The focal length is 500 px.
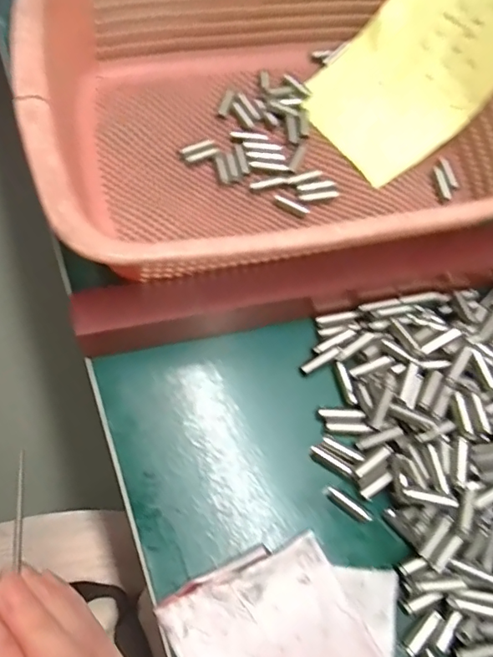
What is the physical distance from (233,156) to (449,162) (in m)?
0.147

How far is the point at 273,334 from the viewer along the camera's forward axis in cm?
31.4

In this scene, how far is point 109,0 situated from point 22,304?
3.954 ft

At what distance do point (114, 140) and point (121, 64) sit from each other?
61mm

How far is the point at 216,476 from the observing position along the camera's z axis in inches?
10.90

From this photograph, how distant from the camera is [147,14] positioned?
1.118 feet

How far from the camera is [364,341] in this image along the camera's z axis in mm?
308

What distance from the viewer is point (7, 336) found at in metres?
1.388

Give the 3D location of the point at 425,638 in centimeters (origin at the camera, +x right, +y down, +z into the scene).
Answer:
(8.6, 15.2, 25.4)

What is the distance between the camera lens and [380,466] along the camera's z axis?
28.3 centimetres

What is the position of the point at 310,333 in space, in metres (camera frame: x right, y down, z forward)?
(0.037, 0.004, 0.315)

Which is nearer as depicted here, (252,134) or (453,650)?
(453,650)

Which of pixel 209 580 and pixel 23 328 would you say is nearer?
pixel 209 580

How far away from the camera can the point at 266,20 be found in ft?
1.217

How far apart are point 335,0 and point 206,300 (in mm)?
248

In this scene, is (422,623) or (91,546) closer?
(422,623)

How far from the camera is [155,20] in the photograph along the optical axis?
1.137 ft

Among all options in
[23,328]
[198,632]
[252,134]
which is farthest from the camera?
[23,328]

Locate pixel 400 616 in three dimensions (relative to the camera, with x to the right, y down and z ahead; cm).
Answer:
(7.6, 14.7, 26.3)

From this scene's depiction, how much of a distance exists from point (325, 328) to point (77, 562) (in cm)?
29.4

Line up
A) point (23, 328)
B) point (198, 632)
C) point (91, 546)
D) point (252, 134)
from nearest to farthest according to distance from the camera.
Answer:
point (198, 632) → point (252, 134) → point (91, 546) → point (23, 328)

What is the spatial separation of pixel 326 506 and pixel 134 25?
1.089 ft

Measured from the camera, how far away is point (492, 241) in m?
0.316
